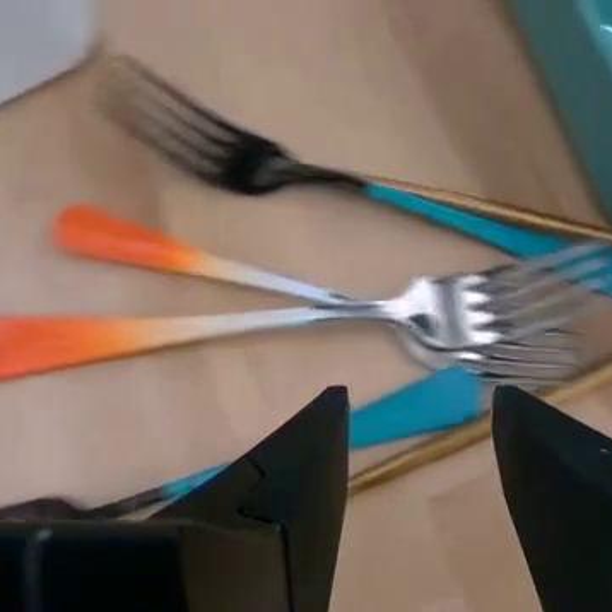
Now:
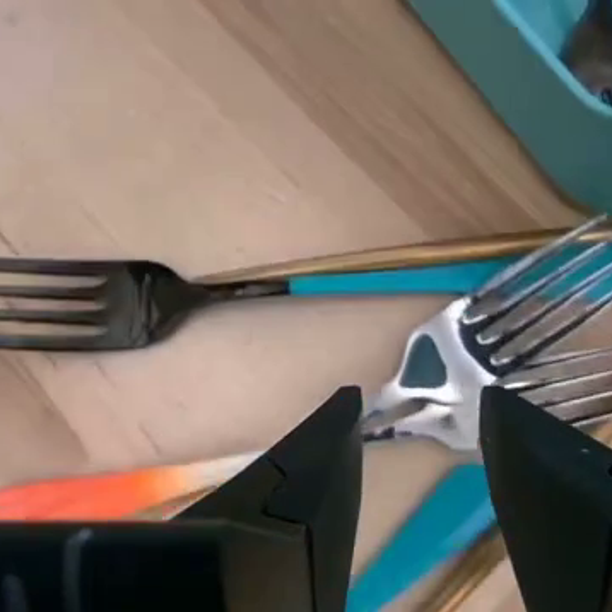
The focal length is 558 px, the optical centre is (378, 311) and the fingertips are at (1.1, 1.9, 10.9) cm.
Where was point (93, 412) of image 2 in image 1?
[186, 219]
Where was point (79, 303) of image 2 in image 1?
[215, 146]
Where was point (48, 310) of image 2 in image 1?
[193, 141]
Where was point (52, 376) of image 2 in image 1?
[169, 183]
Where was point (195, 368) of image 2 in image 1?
[270, 220]
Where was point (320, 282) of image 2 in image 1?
[391, 194]
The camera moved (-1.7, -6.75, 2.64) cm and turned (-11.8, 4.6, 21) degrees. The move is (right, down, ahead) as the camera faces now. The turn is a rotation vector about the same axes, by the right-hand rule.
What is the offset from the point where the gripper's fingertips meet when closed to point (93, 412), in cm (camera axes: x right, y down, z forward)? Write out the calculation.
Match in image 1: (186, 219)
Lens distortion: small
Without the rotation = (186, 219) rotated by (11.8, -4.6, -21) degrees = (81, 184)
Shift in y = 184 − 412 = -228 px
Pixels from centre = 184 − 311 = -127 px
Depth = (focal length × move down − pixels from centre × move ahead) / shift = (558 × (-6.75) − (-127) × 2.64) / (-228) = (-3766.5 − (-335.28)) / (-228) = -3431.22 / (-228) = 15.0 cm
Right of the camera = (x − centre x) × depth / focal length = (93 − 378) × 15.0 / 558 = -7.7 cm
Down from the camera = (y − centre y) × depth / focal length = (412 − 311) × 15.0 / 558 = 2.7 cm
From the fingertips = (right, down, depth) − fingertips = (-7.7, 2.7, 15.0) − (1.1, 1.9, 10.9) = (-8.8, 0.8, 4.1) cm
Would closing now pinch that exact spot? no
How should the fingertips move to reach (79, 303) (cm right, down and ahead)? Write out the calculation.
Match in image 1: (215, 146)
Lens distortion: small
Without the rotation = (215, 146) rotated by (11.8, -4.6, -21) degrees = (75, 95)
Shift in y = 95 − 303 = -208 px
Pixels from centre = 95 − 311 = -216 px
Depth = (focal length × move down − pixels from centre × move ahead) / shift = (558 × (-6.75) − (-216) × 2.64) / (-208) = (-3766.5 − (-570.24)) / (-208) = -3196.26 / (-208) = 15.4 cm
Right of the camera = (x − centre x) × depth / focal length = (79 − 378) × 15.4 / 558 = -8.3 cm
Down from the camera = (y − centre y) × depth / focal length = (303 − 311) × 15.4 / 558 = -0.2 cm
From the fingertips = (right, down, depth) − fingertips = (-8.3, -0.2, 15.4) − (1.1, 1.9, 10.9) = (-9.4, -2.1, 4.5) cm
Would closing now pinch that exact spot? no
